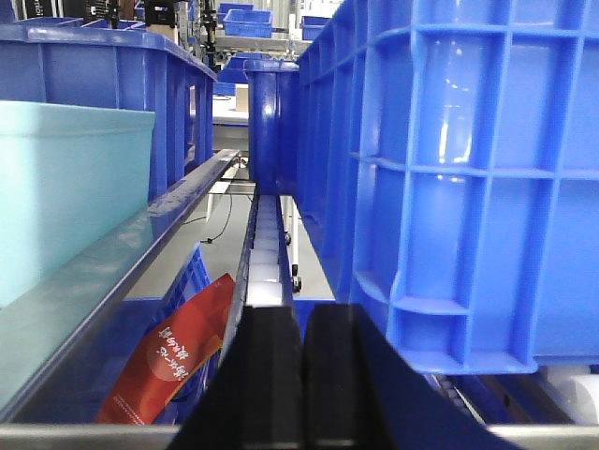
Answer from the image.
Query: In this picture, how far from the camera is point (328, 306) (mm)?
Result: 105
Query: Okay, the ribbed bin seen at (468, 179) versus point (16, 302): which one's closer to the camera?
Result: ribbed bin seen at (468, 179)
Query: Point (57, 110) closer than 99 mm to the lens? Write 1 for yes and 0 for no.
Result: 0
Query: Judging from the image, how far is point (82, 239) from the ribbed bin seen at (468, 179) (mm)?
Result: 243
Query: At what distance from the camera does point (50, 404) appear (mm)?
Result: 191
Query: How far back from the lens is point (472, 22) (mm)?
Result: 164
